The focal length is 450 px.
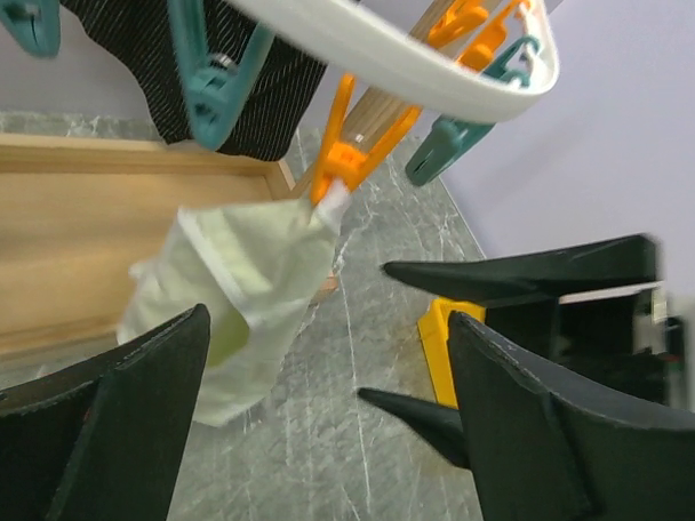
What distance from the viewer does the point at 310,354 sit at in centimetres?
59.7

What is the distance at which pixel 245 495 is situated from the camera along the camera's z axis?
46.9 cm

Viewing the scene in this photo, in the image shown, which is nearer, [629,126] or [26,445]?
[26,445]

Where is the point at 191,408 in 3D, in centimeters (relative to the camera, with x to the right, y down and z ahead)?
(-4.6, 4.4, 13.1)

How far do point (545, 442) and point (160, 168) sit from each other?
0.61 m

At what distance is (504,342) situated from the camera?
11.1cm

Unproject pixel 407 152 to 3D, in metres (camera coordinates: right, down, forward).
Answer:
(0.130, -0.234, 0.975)

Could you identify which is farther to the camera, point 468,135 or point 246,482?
point 246,482

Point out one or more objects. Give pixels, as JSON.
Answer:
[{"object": "hanger", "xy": [416, 69]}]

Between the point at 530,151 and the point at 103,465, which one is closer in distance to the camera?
the point at 103,465

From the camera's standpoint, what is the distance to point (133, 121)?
0.62 m

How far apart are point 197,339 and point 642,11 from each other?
0.90 m

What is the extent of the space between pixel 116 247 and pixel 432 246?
0.55 metres

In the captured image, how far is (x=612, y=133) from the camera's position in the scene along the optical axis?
2.577 feet

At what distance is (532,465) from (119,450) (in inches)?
3.18

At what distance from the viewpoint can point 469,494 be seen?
627 mm

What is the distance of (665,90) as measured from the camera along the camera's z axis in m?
0.72

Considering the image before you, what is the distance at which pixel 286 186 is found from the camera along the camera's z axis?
2.076 ft
